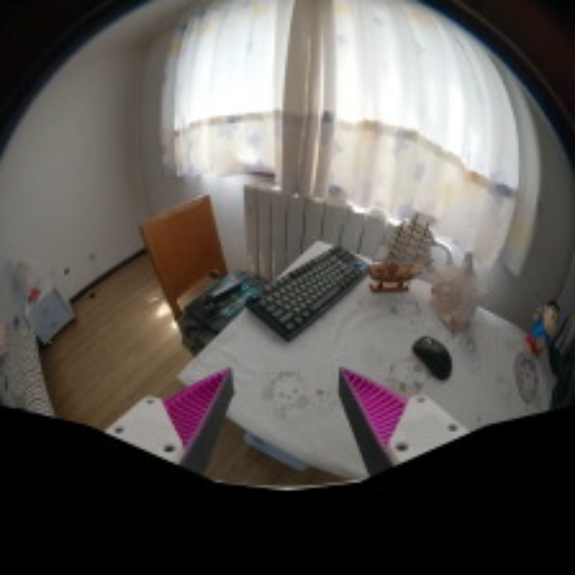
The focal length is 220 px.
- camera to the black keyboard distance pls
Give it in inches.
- 20.8 in
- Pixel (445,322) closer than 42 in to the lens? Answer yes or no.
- yes
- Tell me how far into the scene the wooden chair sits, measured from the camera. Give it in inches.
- 32.9 in
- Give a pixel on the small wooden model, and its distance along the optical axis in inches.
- (399,257), 20.7 in
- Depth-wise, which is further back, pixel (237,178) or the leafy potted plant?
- no leafy potted plant visible
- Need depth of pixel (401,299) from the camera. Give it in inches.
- 22.7 in
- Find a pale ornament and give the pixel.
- (455,293)
